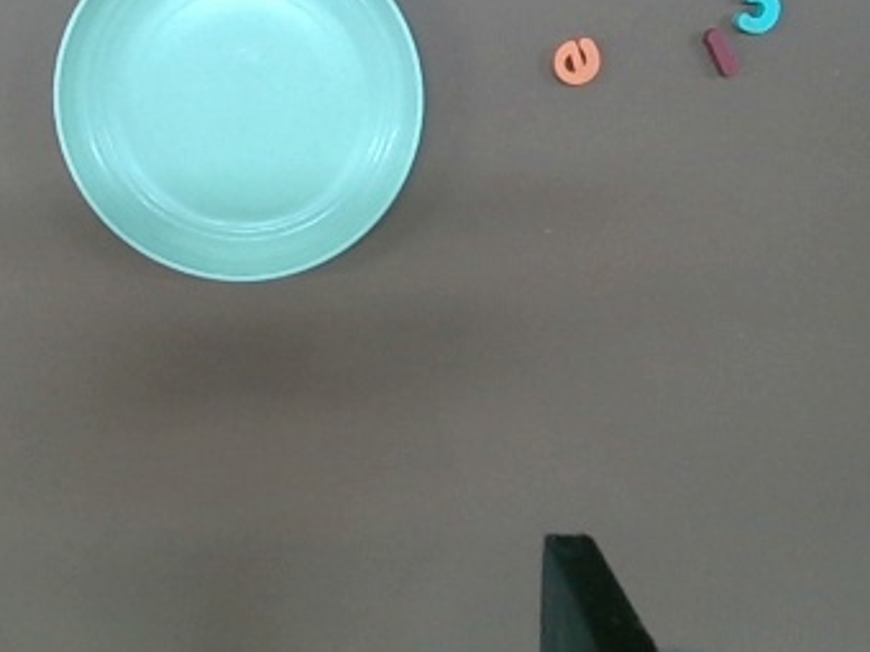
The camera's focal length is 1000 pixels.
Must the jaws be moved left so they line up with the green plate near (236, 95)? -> yes
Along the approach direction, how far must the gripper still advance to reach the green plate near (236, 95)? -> 393 mm
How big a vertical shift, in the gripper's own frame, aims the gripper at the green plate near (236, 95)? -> up: 76 mm
